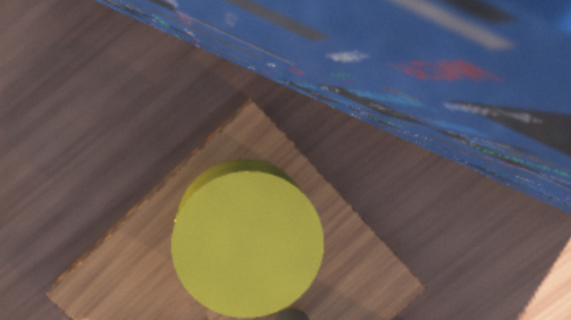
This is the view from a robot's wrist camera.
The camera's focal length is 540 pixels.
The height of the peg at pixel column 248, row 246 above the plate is 20 mm.
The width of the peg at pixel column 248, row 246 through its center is 40 mm.
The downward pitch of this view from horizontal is 78°.
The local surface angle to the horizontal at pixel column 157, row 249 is 0°.
